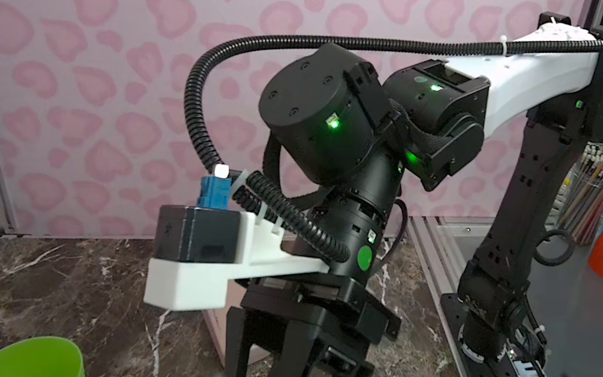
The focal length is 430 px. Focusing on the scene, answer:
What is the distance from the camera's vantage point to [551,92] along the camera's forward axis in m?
0.358

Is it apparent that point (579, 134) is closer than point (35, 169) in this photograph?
Yes

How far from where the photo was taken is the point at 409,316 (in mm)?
674

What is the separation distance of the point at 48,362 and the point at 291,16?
0.519 meters

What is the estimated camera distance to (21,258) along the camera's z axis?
2.539ft

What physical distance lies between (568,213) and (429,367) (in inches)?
18.58

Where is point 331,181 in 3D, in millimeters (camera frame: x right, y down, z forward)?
(21, -5, 284)

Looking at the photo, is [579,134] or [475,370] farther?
[475,370]

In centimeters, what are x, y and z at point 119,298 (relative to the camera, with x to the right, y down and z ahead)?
(-25.3, 14.5, 70.8)

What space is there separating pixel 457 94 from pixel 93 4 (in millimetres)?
602

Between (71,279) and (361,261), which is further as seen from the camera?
(71,279)

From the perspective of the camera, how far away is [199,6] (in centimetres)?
69.5

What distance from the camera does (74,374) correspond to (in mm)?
433

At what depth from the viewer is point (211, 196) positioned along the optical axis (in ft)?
0.782

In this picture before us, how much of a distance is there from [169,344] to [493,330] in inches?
17.22

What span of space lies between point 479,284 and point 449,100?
0.334 m

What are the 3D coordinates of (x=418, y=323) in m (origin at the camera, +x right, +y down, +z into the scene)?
(0.186, 0.196, 0.665)

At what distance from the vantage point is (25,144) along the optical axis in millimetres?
805

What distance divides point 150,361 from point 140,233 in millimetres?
328

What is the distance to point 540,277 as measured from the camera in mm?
754

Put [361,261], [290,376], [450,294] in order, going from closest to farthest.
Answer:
[290,376]
[361,261]
[450,294]

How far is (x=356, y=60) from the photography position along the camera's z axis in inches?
10.29

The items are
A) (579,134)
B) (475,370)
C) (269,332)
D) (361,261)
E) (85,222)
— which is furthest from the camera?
(85,222)
